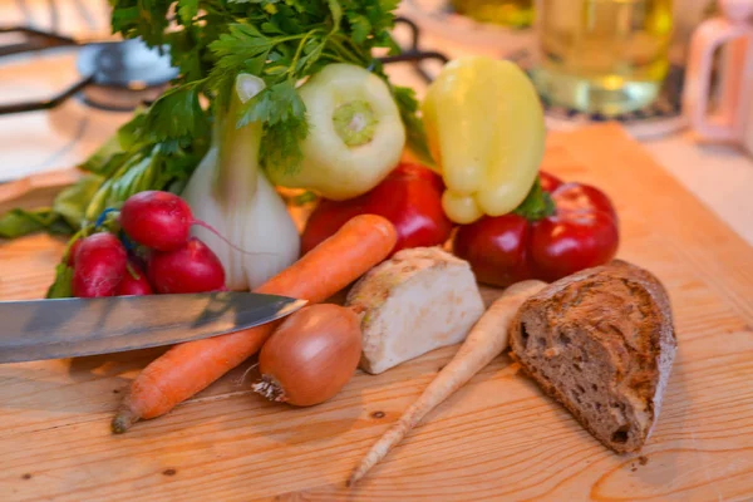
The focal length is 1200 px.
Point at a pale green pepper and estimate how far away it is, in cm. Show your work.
Location: (483, 136)
Opposite edges: (480, 57), (487, 213)
Size in pixels = sqrt((487 - 480)^2 + (213 - 57)^2) = 156 px
Physical size ≈ 9.6 cm
Distance = focal length * physical size / size in pixels = 1200 * 9.6 / 156 = 73.8 cm
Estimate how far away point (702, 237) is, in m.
0.786
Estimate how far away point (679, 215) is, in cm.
81.1
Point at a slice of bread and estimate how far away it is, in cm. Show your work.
Location: (601, 350)
Opposite edges: (574, 275), (636, 451)
Size in pixels = sqrt((636 - 574)^2 + (451 - 275)^2) = 187 px
Physical size ≈ 10.0 cm
Distance = focal length * physical size / size in pixels = 1200 * 10.0 / 187 = 64.2 cm
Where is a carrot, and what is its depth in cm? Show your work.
Location: (245, 343)
Opposite edges: (112, 426), (390, 225)
Size in pixels = sqrt((390 - 112)^2 + (426 - 225)^2) = 343 px
Physical size ≈ 19.2 cm
Distance = focal length * physical size / size in pixels = 1200 * 19.2 / 343 = 67.2 cm
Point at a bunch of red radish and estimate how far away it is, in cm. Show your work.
Location: (161, 255)
Opposite edges: (68, 264), (205, 245)
Size in pixels = sqrt((205 - 68)^2 + (264 - 245)^2) = 138 px
Physical size ≈ 7.9 cm
Distance = focal length * physical size / size in pixels = 1200 * 7.9 / 138 = 68.7 cm
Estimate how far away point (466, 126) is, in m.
0.725
